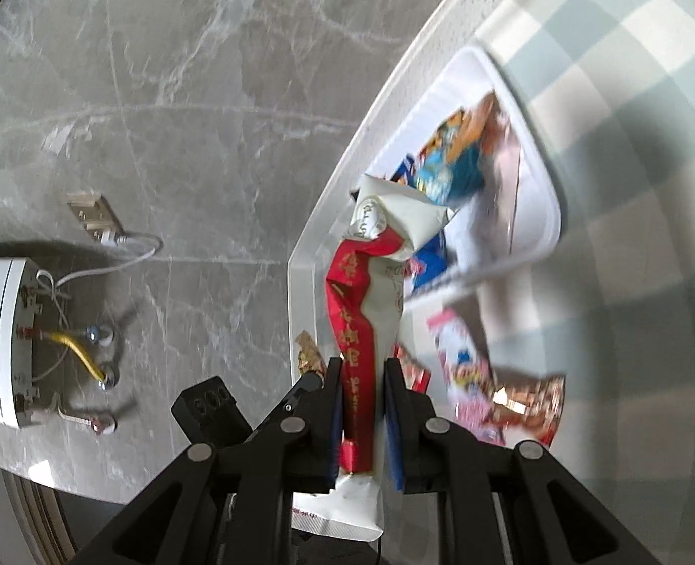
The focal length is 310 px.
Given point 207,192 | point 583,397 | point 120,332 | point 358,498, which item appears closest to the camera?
point 358,498

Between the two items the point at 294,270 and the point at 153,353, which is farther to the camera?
the point at 294,270

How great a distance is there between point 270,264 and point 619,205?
0.706 metres

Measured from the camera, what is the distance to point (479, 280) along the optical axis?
20.2 cm

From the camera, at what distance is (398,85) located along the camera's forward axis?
0.262 meters

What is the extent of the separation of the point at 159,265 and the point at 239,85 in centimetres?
52.4

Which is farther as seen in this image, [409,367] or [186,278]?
[186,278]

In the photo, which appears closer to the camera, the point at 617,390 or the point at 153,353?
the point at 617,390

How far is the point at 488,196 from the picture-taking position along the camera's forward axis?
0.208m

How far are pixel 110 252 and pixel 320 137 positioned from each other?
1.780 ft

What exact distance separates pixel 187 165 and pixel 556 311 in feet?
1.468

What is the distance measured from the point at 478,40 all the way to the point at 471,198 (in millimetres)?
152

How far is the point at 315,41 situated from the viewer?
8.58 inches

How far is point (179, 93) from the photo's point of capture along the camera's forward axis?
0.245 meters

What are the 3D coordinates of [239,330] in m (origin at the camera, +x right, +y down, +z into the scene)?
(-0.246, 0.107, 0.660)

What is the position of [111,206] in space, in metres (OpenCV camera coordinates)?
(-0.413, -0.132, 0.404)

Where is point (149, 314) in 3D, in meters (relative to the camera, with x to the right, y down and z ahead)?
(-0.450, 0.071, 0.590)

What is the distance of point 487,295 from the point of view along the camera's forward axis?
22.2 cm

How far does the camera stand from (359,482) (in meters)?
0.105

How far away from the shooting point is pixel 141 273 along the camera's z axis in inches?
23.81

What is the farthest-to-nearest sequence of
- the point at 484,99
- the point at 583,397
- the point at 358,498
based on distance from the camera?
the point at 484,99 > the point at 583,397 > the point at 358,498

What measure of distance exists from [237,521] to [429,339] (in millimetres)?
273

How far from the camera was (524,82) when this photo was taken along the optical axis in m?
0.170
